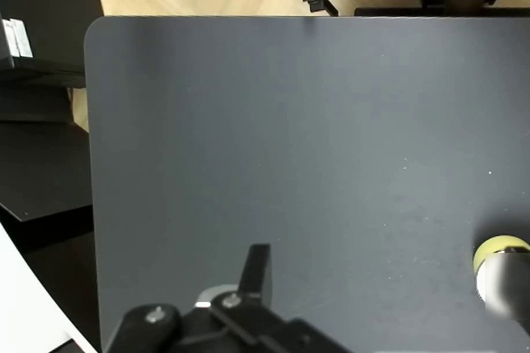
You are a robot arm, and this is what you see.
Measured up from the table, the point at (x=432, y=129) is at 0 mm.
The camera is 668 mm above the table.
